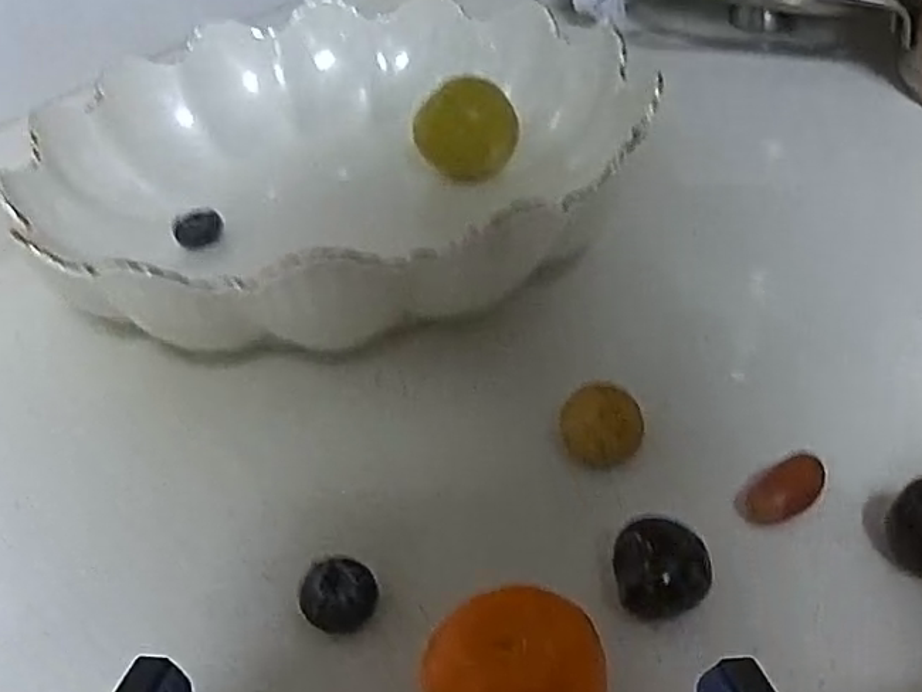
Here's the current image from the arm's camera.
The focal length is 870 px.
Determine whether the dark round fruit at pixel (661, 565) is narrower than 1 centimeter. Nope.
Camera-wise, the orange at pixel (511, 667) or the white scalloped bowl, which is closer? The orange.
